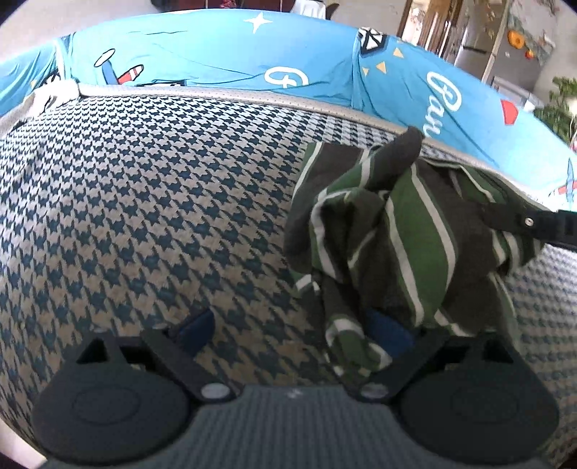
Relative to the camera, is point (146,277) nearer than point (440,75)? Yes.
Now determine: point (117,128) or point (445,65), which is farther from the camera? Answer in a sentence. Comparing point (117,128) with point (445,65), the object at greater depth is point (445,65).
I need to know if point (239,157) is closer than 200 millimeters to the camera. No.
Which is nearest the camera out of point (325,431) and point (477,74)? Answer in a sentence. Of point (325,431) and point (477,74), the one in front from the camera's view is point (325,431).
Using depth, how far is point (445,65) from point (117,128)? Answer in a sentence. A string stretched from point (445,65) to point (117,128) would measure 575 millimeters.
